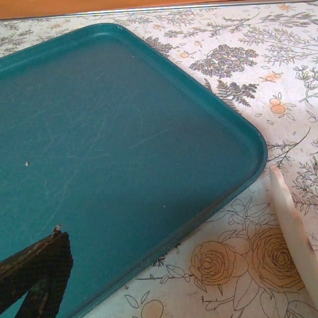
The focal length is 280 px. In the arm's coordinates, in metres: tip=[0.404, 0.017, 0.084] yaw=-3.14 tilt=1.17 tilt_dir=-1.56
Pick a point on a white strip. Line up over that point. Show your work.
White strip: at (293, 229)
Going straight down, the gripper lands at: (204, 297)
Offset right in the image: about 0.051 m
Offset up in the image: about 0.029 m
Image right, in the arm's axes = (cos(yaw), sin(yaw)) = (cos(-3.14), sin(-3.14)) = (-1.000, -0.002)
Image up, in the arm's axes = (-sin(yaw), cos(yaw)) = (0.002, -1.000)
Move = offset right * image right + offset up * image up = 0.051 * (-1.000, -0.002) + 0.029 * (0.002, -1.000) = (-0.051, -0.029) m
New position = tip + move = (0.404, 0.017) + (-0.051, -0.029) = (0.353, -0.012) m
Length of the move = sqrt((-0.051)^2 + (-0.029)^2) = 0.059 m
Lined up before the move (within 0.02 m)? 0.059 >= 0.02, so no
